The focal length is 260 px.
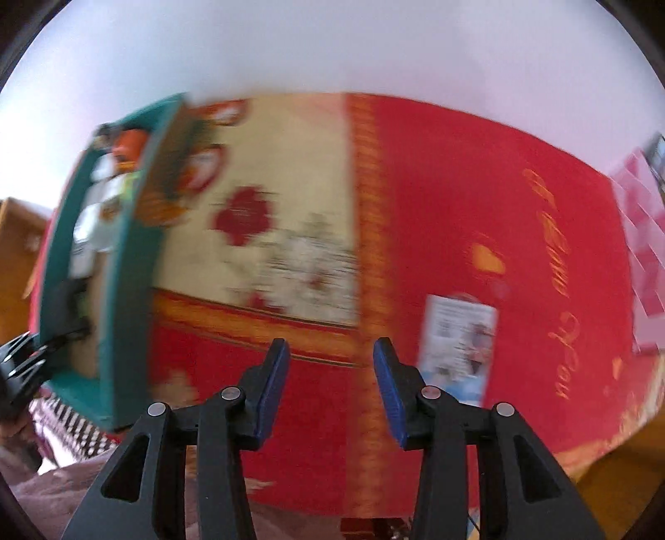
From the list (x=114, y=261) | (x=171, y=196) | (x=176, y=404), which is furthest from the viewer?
(x=171, y=196)

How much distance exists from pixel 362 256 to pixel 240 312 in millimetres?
104

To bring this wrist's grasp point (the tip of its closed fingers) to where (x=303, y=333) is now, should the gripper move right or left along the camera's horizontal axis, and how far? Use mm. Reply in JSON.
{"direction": "left", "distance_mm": 23}

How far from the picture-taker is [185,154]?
222mm

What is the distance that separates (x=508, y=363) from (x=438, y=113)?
26.6cm

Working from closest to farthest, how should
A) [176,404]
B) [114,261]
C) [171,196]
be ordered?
1. [114,261]
2. [176,404]
3. [171,196]

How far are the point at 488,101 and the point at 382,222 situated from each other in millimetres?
207

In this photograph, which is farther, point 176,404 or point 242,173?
point 242,173

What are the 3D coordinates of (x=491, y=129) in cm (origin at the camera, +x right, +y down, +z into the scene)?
(18.7, -17.7, 22.2)

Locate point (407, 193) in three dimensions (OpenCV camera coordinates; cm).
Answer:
(6.5, -7.4, 20.6)

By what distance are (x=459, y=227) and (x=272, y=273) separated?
0.159 m

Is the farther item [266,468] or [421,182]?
[421,182]

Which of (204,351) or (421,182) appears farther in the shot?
(421,182)

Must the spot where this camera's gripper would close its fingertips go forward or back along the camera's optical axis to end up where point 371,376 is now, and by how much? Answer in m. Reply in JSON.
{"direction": "forward", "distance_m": 0.045}

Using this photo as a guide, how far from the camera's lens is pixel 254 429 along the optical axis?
7.0 cm

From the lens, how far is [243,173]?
0.221 metres

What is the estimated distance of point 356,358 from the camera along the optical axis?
0.178 meters

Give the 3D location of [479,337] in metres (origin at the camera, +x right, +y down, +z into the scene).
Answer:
(0.115, 0.046, 0.174)

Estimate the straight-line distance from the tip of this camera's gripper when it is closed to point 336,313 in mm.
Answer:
58

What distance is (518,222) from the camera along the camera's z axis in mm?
194

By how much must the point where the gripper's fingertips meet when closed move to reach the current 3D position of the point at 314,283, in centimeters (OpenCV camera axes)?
(-1.5, -3.3, 6.3)

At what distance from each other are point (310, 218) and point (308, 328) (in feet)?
0.290

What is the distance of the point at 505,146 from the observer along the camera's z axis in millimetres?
215

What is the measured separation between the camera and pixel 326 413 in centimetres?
17.0

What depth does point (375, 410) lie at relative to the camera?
16.8 centimetres

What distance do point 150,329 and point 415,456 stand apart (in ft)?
0.812

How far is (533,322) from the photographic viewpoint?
6.78 inches
